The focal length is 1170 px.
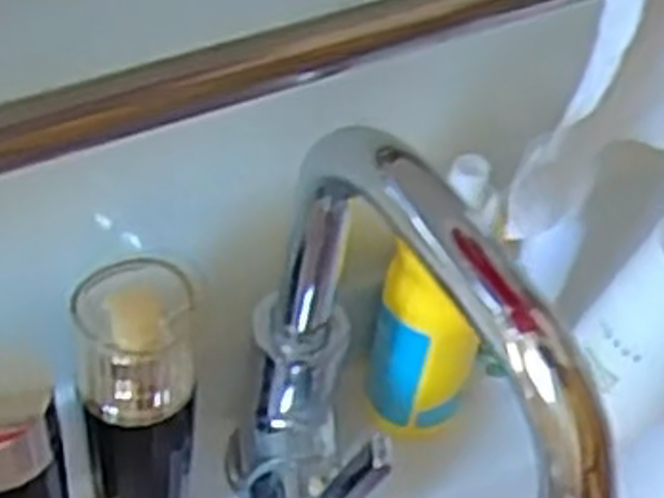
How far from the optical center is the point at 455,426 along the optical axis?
57.6cm

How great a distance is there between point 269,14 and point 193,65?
0.10 metres

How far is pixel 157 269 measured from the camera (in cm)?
42.9

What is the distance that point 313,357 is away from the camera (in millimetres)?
477

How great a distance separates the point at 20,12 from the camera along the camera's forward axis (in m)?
0.38

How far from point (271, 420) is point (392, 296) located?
81 millimetres

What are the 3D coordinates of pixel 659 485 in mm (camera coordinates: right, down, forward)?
(173, 126, 622)

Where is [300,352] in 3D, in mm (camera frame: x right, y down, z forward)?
(-13, 42, 478)

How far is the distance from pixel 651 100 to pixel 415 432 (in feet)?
0.66

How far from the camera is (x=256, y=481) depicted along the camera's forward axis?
0.49 m

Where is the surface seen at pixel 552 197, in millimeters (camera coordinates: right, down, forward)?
(85, -20, 451)

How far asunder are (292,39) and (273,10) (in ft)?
0.26

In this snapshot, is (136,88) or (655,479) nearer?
(136,88)

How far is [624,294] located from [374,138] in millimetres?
221

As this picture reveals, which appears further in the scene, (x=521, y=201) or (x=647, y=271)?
(x=647, y=271)

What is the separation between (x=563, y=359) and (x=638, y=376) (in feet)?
0.75

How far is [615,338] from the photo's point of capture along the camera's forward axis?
56.0 cm

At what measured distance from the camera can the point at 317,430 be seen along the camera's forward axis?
1.615 ft

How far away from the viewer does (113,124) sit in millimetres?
323

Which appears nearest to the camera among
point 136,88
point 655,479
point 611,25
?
point 136,88

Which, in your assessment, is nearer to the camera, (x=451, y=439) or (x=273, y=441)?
(x=273, y=441)

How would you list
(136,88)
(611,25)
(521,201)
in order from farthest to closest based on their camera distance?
(521,201) > (611,25) > (136,88)

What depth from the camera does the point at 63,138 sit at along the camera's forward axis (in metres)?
0.32
